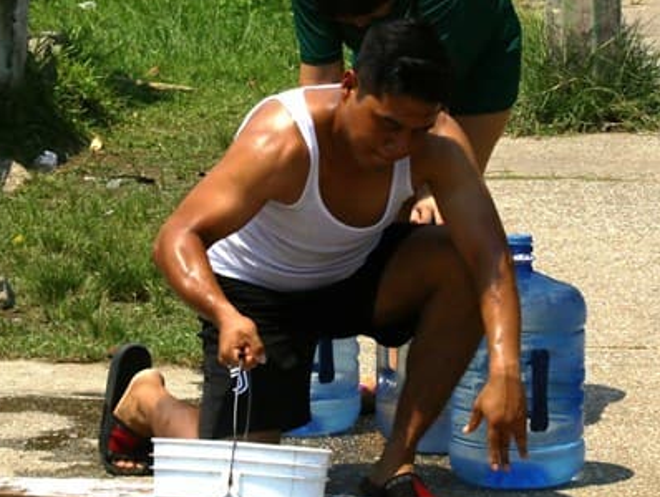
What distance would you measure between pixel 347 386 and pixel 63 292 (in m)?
1.80

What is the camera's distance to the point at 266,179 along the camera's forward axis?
4809mm

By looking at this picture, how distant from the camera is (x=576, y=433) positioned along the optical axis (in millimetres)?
5546

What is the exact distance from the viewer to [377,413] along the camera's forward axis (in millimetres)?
6078

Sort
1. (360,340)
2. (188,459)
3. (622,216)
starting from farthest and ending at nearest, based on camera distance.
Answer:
(622,216)
(360,340)
(188,459)

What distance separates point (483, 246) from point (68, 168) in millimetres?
4879

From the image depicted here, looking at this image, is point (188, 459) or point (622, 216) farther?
point (622, 216)

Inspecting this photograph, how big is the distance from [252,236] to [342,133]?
394 millimetres

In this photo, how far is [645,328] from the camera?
696cm

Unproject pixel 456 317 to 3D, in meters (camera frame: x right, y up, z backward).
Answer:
(0.32, -0.17, -5.17)

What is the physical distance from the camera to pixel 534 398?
537 cm

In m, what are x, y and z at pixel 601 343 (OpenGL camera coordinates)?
(0.90, -0.32, -6.80)

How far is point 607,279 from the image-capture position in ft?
24.9

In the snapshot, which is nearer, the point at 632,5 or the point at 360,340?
the point at 360,340

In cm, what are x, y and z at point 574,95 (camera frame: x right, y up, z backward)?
(124, 78, -1035)

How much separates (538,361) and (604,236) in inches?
113

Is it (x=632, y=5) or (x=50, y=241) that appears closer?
(x=50, y=241)

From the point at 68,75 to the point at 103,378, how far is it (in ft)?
13.5

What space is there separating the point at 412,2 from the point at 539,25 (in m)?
5.46

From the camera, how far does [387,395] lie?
595 centimetres

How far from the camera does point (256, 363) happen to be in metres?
4.51

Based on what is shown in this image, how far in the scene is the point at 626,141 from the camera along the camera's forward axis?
10.1m

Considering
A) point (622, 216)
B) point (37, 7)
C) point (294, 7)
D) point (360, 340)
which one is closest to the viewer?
point (294, 7)
